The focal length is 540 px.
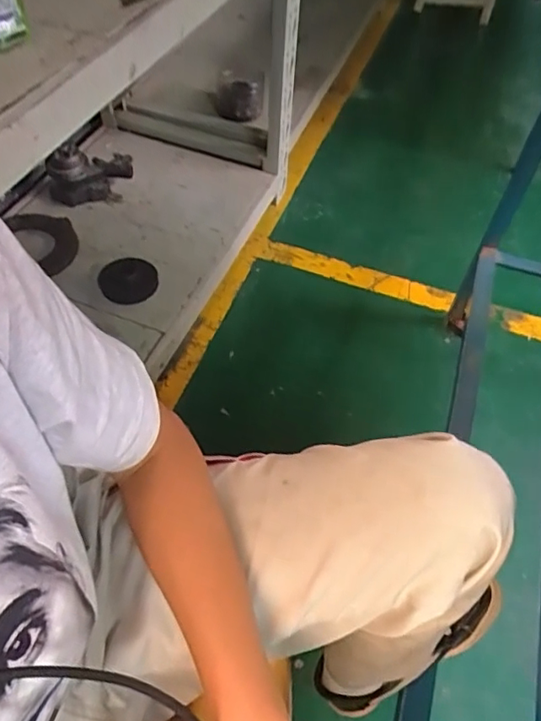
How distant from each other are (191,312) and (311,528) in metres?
0.88

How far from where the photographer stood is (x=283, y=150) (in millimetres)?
1407

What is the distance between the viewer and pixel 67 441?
320mm

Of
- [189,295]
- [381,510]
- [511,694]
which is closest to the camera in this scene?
[381,510]

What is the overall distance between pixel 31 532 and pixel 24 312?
11.9 centimetres

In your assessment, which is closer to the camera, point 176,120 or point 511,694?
point 511,694

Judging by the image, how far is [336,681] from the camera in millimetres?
648

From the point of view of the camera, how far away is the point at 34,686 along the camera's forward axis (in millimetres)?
295

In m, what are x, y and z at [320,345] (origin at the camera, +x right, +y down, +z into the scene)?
(0.129, -0.038, 1.374)

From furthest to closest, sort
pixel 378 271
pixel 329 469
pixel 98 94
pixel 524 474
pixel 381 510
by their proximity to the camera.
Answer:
pixel 378 271 > pixel 524 474 > pixel 98 94 > pixel 329 469 > pixel 381 510

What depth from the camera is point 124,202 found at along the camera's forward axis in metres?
1.45

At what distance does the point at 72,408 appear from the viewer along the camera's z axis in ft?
0.96

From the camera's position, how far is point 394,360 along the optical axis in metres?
1.31

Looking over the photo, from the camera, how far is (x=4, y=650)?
28.8 centimetres

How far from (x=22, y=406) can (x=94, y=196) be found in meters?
1.29

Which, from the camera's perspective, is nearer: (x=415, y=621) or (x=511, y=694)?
(x=415, y=621)

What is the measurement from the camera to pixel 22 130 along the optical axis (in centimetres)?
59.3

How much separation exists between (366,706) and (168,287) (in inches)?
36.36

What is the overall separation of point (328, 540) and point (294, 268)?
1.08 metres

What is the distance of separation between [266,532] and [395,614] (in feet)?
0.39

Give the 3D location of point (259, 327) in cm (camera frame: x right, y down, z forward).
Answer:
(-2.7, -8.6, 138.5)

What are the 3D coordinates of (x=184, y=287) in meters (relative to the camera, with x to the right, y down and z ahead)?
(-0.205, -0.173, 1.273)

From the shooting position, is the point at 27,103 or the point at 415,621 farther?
the point at 27,103
